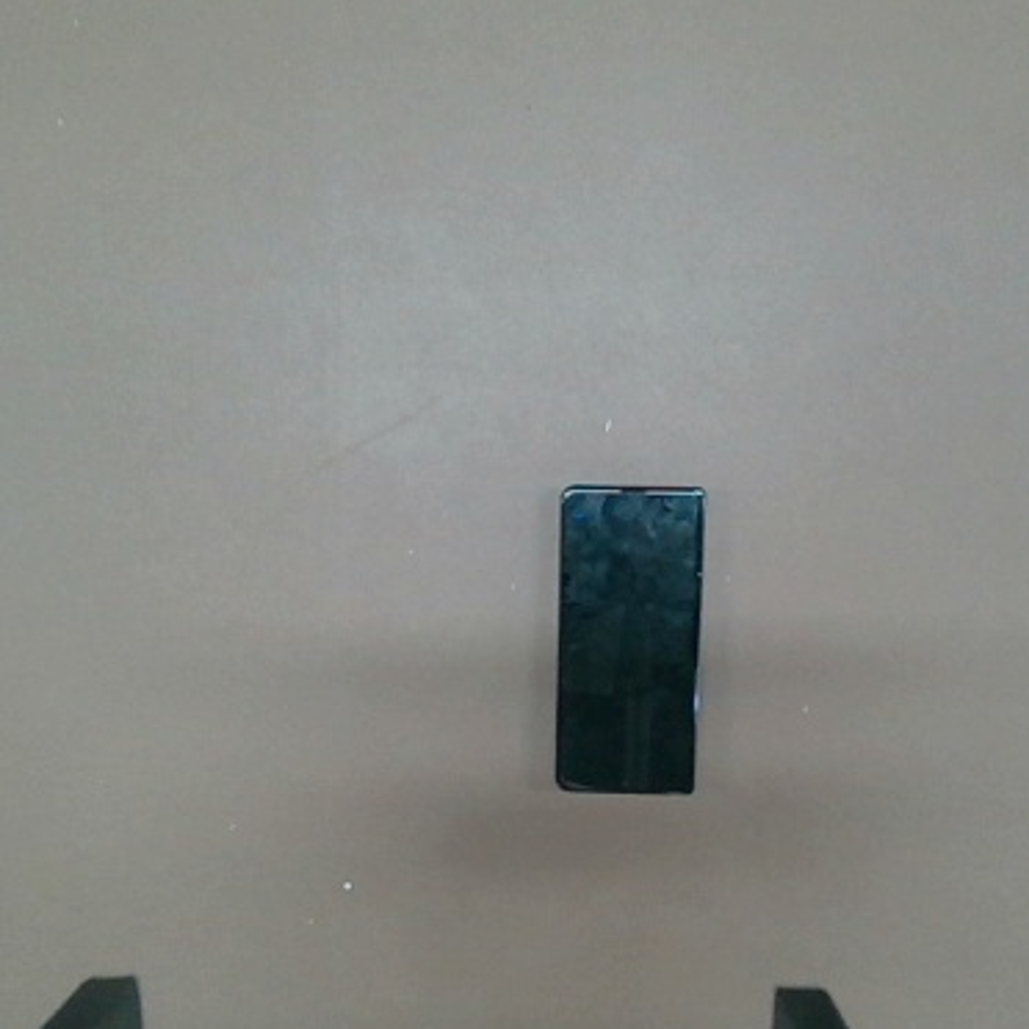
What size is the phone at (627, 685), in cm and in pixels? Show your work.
True size ≈ 15.7 cm
Edges: (625, 793), (633, 489)
Apparent size = √((633 - 625)² + (793 - 489)²) = 304 px
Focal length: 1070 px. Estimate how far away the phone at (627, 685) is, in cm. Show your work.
Distance = focal length · true size / apparent size = 1070 · 15.7 / 304 = 55.3 cm
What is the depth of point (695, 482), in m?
0.539
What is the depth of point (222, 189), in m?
0.525
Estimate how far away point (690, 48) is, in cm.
51.0
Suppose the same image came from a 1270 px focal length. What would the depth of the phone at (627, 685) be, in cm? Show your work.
Distance = focal length · true size / apparent size = 1270 · 15.7 / 304 = 65.6 cm
